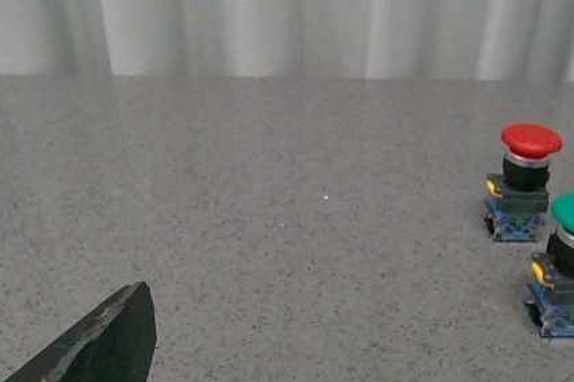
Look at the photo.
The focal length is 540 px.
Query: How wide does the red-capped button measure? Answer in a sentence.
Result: The width across the red-capped button works out to 3.5 centimeters.
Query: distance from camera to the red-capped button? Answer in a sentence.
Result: The distance between the lens and the red-capped button is 34.5 centimeters.
